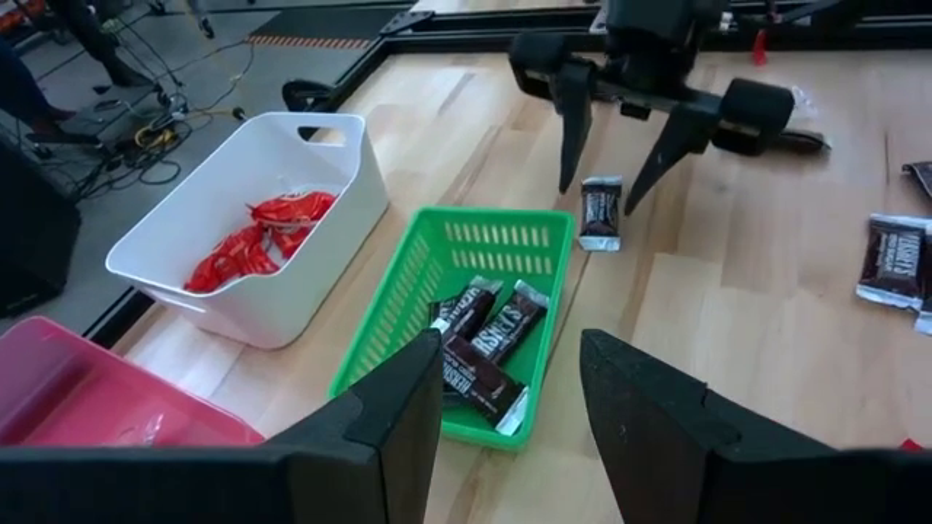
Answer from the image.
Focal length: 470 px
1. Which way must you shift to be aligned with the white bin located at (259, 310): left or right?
Left.
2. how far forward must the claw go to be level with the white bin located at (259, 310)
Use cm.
19.5 cm.
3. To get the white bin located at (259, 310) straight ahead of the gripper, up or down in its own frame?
Down.
